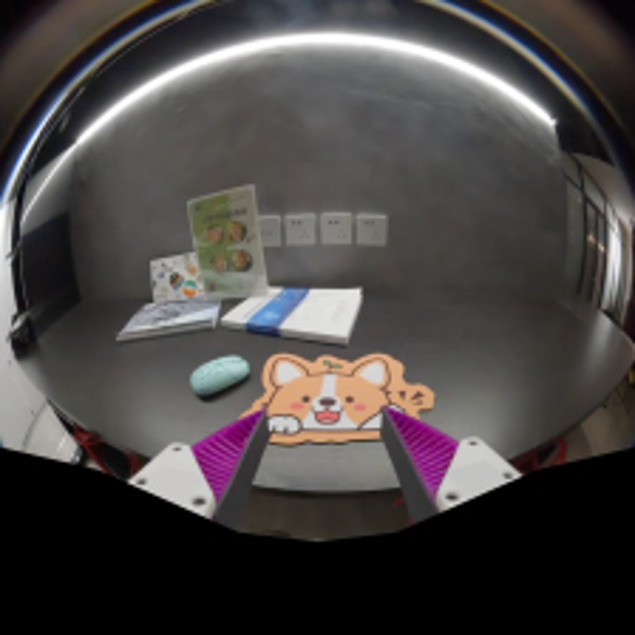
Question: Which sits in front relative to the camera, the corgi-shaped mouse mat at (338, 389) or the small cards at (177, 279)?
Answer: corgi-shaped mouse mat

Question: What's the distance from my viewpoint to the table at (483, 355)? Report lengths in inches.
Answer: 16.6

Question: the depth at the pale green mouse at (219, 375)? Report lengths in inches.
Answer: 14.2

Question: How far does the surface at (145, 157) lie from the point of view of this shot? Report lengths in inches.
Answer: 22.5

